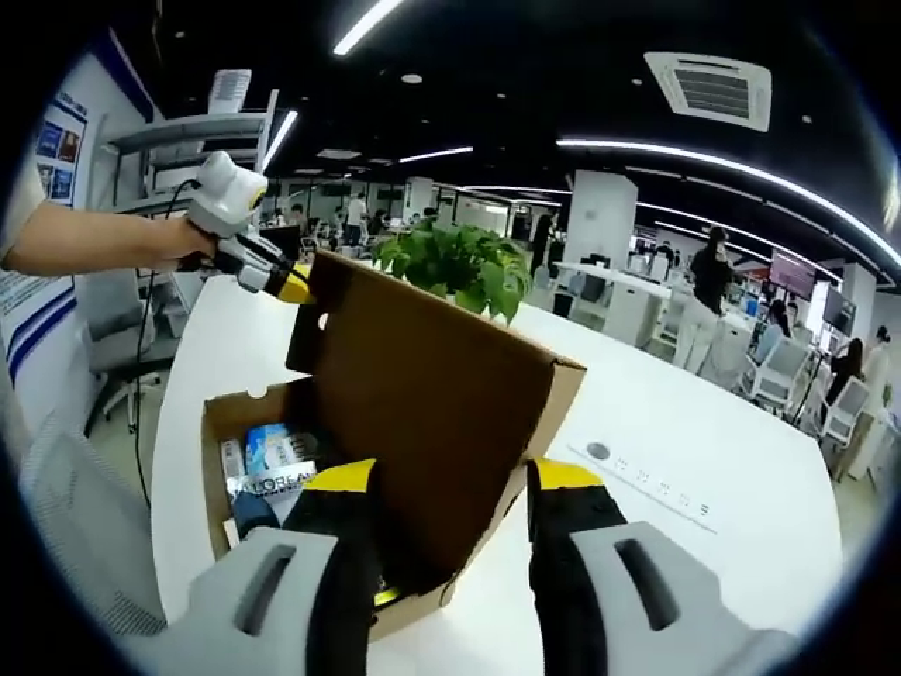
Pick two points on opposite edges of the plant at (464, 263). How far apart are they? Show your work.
Real span ≈ 32.7 cm
Opposite edges: (400, 235), (526, 291)
Apparent span = √((526 - 400)² + (291 - 235)²) = 138 px
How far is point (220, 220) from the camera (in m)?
0.202
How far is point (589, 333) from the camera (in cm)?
91.1
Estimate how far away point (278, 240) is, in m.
2.353
